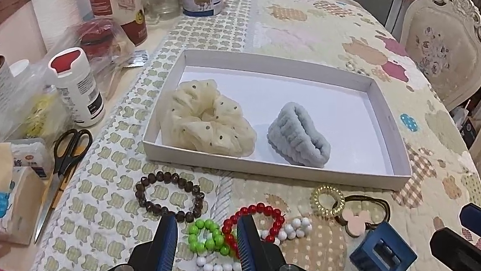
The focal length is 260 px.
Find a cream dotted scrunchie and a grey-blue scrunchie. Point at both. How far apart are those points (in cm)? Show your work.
Cream dotted scrunchie: pixel (208, 122), depth ≈ 27.8 cm
Grey-blue scrunchie: pixel (300, 135), depth ≈ 26.7 cm
Offset across the image ≈ 10.1 cm
Depth offset = 27.8 - 26.7 = 1.1 cm
Distance = √(offset across the image² + depth offset²) = √(10.1² + 1.1²) = 10.2 cm
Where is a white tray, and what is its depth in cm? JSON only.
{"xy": [275, 165], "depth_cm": 26.3}
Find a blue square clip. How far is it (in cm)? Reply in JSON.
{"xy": [382, 259], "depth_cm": 20.4}
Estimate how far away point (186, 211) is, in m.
0.27
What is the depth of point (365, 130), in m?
0.33
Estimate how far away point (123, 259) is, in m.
0.23
